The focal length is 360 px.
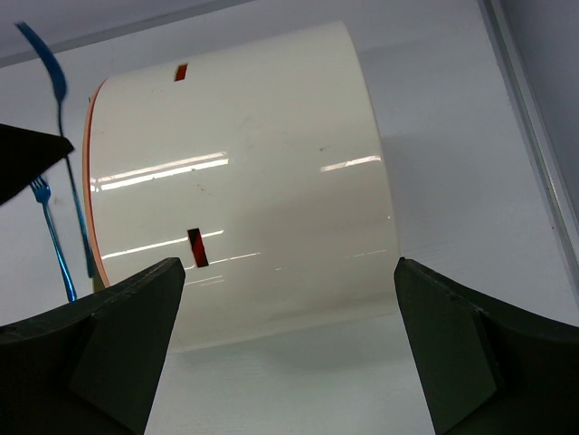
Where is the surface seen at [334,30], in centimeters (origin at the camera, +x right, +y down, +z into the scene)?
(3.0, -11.5, 21.9)

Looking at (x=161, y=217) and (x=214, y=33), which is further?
(x=214, y=33)

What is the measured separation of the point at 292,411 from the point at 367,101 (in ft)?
1.107

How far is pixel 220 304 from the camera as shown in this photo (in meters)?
0.193

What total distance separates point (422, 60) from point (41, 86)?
0.573m

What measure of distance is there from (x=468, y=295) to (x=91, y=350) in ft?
0.320

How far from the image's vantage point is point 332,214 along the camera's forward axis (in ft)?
0.586

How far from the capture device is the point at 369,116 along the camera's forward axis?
18.2cm

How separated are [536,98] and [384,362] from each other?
1.203ft

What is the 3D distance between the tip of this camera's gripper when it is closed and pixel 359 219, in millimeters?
50

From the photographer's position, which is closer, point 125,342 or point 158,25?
point 125,342

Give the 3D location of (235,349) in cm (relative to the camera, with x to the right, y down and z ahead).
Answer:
(-5.8, 15.3, 41.0)

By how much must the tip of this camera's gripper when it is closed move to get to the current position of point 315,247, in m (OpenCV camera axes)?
(0.015, -0.005, 0.033)

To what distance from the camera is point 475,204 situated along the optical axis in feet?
1.312

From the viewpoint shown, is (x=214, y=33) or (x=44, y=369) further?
(x=214, y=33)

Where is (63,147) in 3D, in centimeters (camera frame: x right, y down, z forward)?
(-18.4, -5.7, 29.2)

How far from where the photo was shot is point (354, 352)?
0.386 metres

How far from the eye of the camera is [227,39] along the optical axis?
51.5 cm

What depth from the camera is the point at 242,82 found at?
0.207 meters

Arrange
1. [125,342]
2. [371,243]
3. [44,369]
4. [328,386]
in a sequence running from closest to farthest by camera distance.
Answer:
1. [44,369]
2. [125,342]
3. [371,243]
4. [328,386]

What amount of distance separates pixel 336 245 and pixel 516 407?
4.56 inches

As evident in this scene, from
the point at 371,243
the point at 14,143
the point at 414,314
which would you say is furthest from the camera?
the point at 14,143

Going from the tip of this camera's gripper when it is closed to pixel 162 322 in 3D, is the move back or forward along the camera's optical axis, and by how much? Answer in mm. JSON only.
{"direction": "back", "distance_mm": 22}

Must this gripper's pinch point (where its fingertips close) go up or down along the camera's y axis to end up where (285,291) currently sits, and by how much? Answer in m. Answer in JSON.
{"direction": "down", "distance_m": 0.019}

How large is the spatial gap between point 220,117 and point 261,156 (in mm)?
35

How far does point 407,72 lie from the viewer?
45.2 cm

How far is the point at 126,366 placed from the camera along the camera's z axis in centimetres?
10.0
